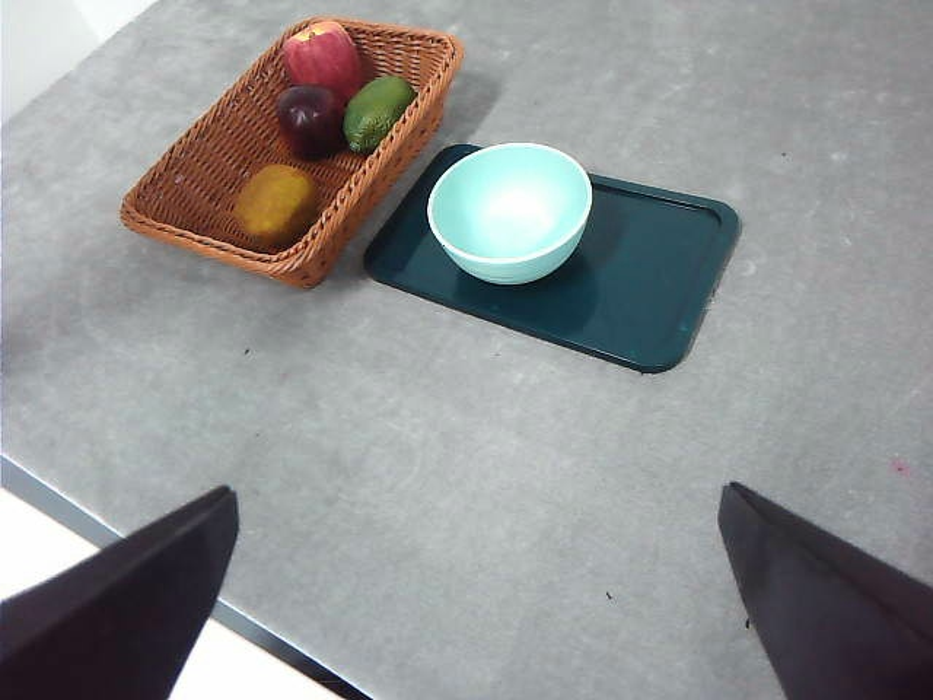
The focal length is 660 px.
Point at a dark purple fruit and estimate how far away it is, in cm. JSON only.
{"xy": [309, 118], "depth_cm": 56.5}
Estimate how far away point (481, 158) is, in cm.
50.8
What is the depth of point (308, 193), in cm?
53.4
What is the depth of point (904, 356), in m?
0.429
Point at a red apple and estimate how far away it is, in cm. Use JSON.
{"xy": [324, 60], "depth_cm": 59.0}
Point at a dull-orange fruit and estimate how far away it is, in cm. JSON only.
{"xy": [274, 201], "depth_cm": 52.2}
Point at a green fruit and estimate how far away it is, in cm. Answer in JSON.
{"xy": [376, 111], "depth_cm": 56.0}
